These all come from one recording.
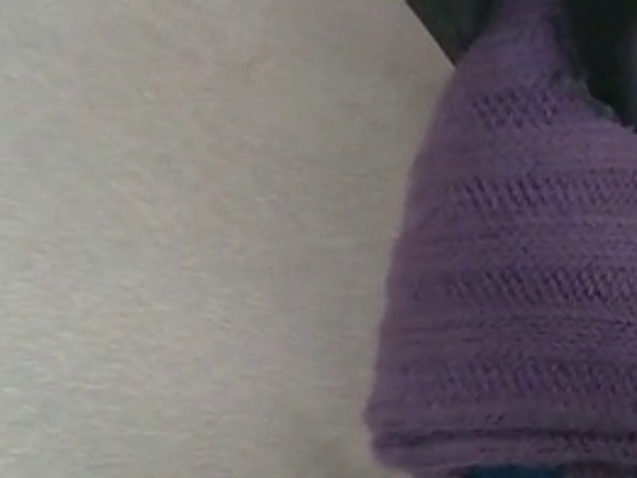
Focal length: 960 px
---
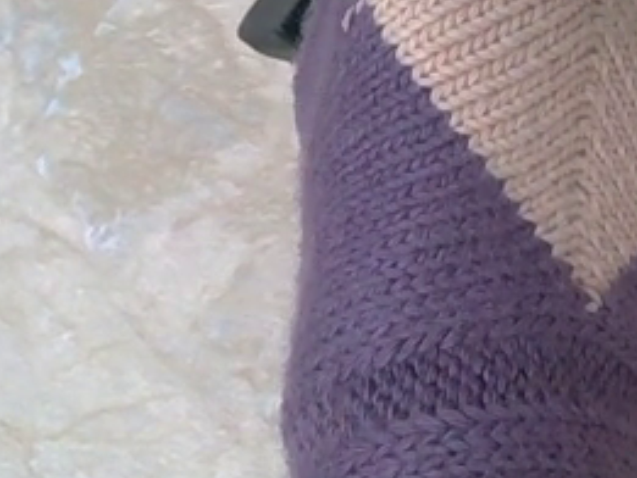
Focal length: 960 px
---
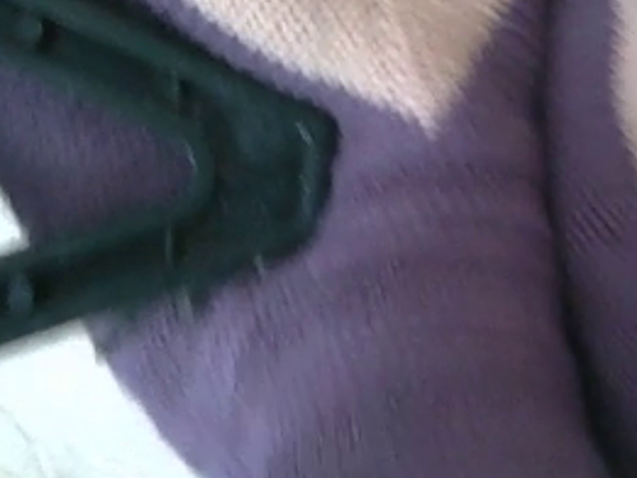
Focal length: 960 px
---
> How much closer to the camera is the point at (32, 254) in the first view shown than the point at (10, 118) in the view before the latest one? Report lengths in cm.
5.1cm
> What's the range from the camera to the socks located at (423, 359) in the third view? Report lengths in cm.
approx. 8.9cm
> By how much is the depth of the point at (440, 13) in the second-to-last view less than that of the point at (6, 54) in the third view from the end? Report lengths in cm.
7.3cm
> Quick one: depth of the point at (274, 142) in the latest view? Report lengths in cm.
approx. 9.8cm
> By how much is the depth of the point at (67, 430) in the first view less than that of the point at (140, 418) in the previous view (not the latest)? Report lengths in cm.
2.4cm
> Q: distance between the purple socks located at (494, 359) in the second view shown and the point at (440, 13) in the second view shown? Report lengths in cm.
approx. 2.7cm
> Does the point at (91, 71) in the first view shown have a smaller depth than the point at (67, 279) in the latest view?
no
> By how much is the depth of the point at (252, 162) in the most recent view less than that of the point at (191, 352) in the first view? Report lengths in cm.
4.2cm
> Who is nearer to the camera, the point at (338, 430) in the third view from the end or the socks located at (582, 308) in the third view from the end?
the socks located at (582, 308) in the third view from the end
